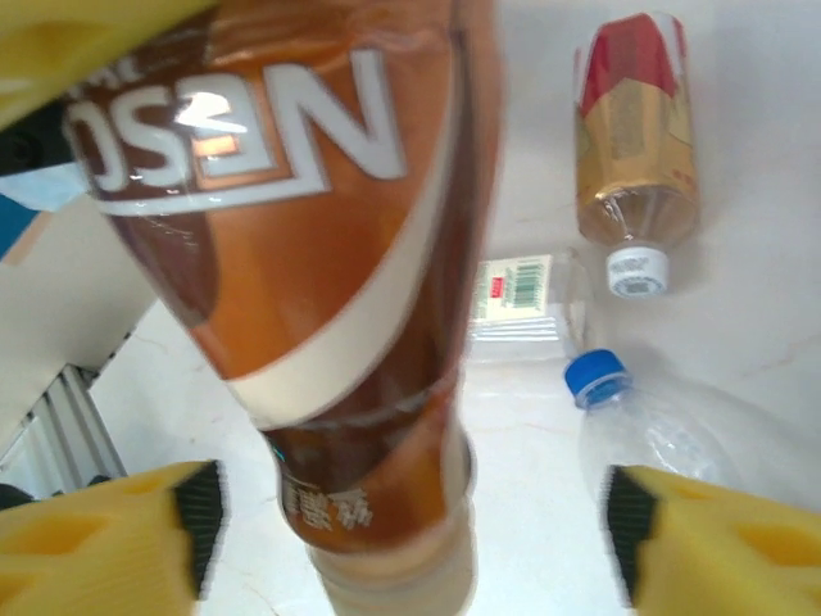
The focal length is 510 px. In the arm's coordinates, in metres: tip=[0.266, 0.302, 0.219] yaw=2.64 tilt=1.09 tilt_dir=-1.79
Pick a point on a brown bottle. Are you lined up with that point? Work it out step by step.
Brown bottle: at (322, 257)
Going straight down, the gripper lands at: (415, 488)
Offset right in the image: about 0.015 m, after correcting for the viewing angle (in raw pixels, the point is left of the landing spot)
Offset up in the image: about 0.014 m
Image right, in the arm's axes = (cos(yaw), sin(yaw)) = (cos(2.64), sin(2.64)) = (-0.877, 0.481)
Image up, in the arm's axes = (-sin(yaw), cos(yaw)) = (-0.481, -0.877)
Move = offset right * image right + offset up * image up = 0.015 * (-0.877, 0.481) + 0.014 * (-0.481, -0.877) = (-0.020, -0.005) m
New position = tip + move = (0.266, 0.302) + (-0.020, -0.005) = (0.246, 0.297) m
Distance to move = sqrt((-0.020)^2 + (-0.005)^2) = 0.021 m
Lined up (within 0.02 m)? 0.021 >= 0.02, so no
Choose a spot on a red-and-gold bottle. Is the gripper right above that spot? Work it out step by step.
Red-and-gold bottle: at (635, 128)
Going straight down, the gripper lands at: (415, 488)
Offset right in the image: about 0.067 m
Offset up in the image: about 0.212 m
Image right, in the arm's axes = (cos(yaw), sin(yaw)) = (cos(2.64), sin(2.64)) = (-0.877, 0.481)
Image up, in the arm's axes = (-sin(yaw), cos(yaw)) = (-0.481, -0.877)
Move = offset right * image right + offset up * image up = 0.067 * (-0.877, 0.481) + 0.212 * (-0.481, -0.877) = (-0.161, -0.154) m
New position = tip + move = (0.266, 0.302) + (-0.161, -0.154) = (0.105, 0.148) m
Distance to move = sqrt((-0.161)^2 + (-0.154)^2) = 0.223 m
Lined up (within 0.02 m)? 0.223 >= 0.02, so no
